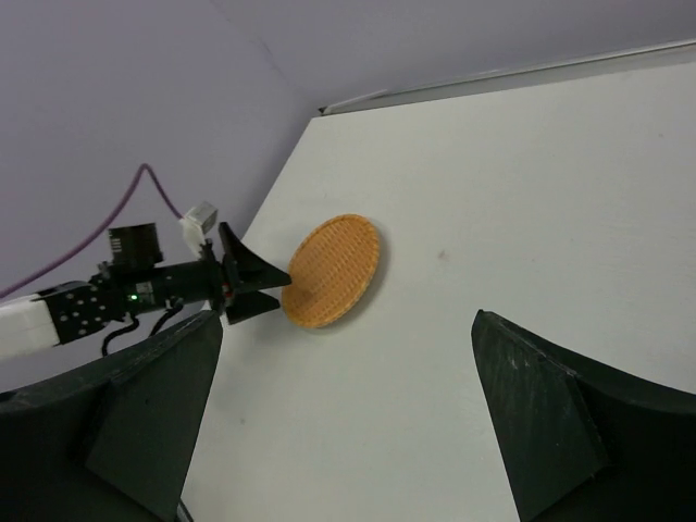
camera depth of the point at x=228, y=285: 56.5 centimetres
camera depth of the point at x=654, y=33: 46.5 centimetres
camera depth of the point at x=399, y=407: 44.3 centimetres
